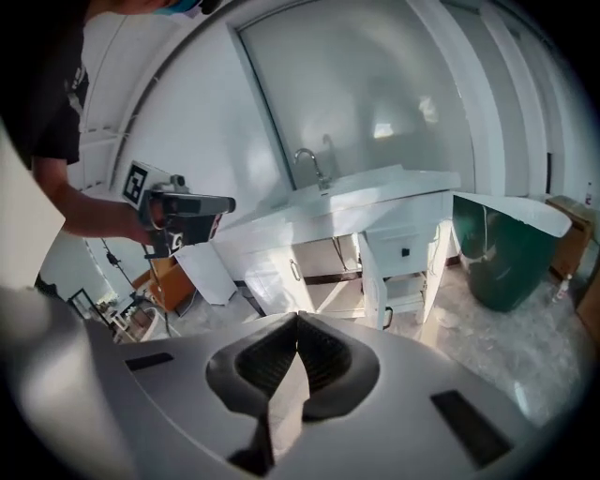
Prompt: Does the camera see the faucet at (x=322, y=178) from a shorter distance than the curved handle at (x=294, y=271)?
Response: no

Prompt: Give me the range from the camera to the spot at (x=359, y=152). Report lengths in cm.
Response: 80.4 centimetres, roughly.

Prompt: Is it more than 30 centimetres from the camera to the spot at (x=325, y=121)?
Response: yes

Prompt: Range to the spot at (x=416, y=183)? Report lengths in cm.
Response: The camera is 34.6 centimetres from the spot at (x=416, y=183).

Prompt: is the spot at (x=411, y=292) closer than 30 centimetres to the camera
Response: no

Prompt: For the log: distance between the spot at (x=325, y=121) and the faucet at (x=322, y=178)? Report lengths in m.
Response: Roughly 0.427 metres.

